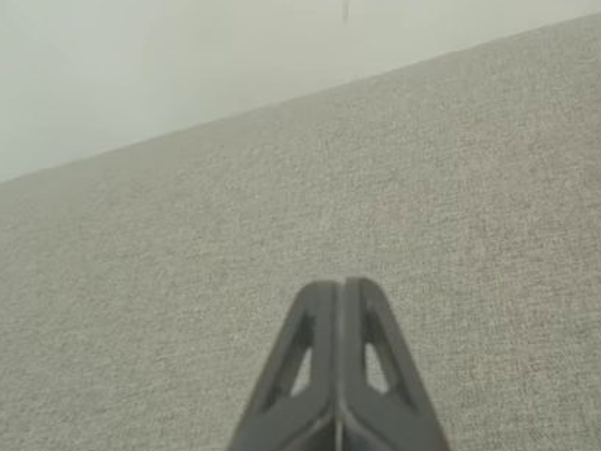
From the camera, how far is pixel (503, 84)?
0.358 m
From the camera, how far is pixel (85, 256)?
0.341 m
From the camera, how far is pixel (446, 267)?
0.247 m
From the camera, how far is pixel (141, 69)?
0.649 m
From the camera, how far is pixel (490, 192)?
0.274 m
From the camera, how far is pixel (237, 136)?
0.416 m
